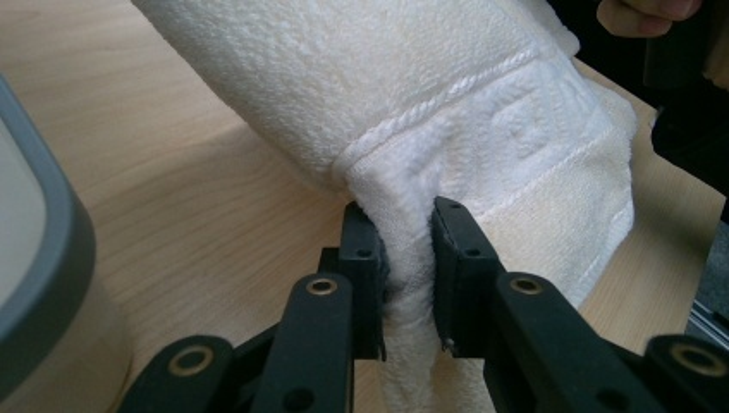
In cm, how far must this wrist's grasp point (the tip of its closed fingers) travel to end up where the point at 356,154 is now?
3.2

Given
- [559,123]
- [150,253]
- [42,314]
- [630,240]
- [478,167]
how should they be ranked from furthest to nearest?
[630,240], [150,253], [559,123], [478,167], [42,314]

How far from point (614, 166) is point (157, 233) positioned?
0.648 ft

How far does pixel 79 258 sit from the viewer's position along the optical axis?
7.7 centimetres

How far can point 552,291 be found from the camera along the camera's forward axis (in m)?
0.067

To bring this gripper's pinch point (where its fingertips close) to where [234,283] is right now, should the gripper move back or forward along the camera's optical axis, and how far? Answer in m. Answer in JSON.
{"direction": "forward", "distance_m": 0.052}

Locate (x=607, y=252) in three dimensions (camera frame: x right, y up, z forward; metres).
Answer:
(0.087, -0.016, 0.131)

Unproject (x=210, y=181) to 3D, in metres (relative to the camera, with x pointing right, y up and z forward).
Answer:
(-0.079, 0.012, 0.193)

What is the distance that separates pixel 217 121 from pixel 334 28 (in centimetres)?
15.2

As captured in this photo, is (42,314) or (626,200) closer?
(42,314)

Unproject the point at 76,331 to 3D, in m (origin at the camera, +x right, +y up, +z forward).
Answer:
(-0.078, -0.034, 0.100)

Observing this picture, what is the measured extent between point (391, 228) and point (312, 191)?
0.121 metres

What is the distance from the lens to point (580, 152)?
0.436 ft

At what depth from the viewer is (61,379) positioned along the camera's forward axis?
0.326 feet

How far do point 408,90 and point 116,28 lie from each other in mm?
249

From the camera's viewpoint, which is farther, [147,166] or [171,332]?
[147,166]

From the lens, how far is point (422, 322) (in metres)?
0.089

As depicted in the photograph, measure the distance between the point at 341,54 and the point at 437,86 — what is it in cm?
2.7

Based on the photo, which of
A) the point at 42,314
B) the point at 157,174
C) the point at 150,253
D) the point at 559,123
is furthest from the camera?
the point at 157,174

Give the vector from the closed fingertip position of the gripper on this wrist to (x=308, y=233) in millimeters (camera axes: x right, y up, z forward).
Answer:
(-38, -7, 76)

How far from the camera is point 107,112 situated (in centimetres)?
20.4

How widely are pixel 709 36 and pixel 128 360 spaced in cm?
29.6

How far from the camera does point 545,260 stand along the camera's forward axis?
10.6 centimetres

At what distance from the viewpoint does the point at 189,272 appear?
0.163 m

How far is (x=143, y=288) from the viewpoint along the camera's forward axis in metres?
0.155

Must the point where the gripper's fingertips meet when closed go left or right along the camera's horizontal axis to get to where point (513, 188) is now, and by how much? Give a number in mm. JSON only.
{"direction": "right", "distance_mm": 36}

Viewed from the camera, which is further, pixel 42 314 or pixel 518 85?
pixel 518 85
